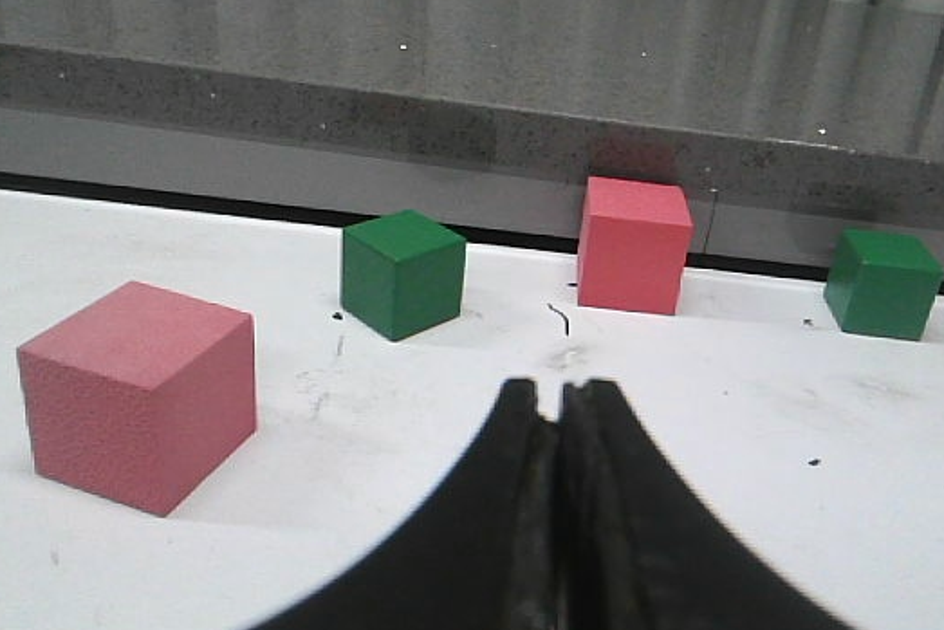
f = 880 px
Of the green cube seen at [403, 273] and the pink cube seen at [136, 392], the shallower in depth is the pink cube.
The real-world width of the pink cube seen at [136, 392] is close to 9.4 cm.
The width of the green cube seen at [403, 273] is 6.5 cm.
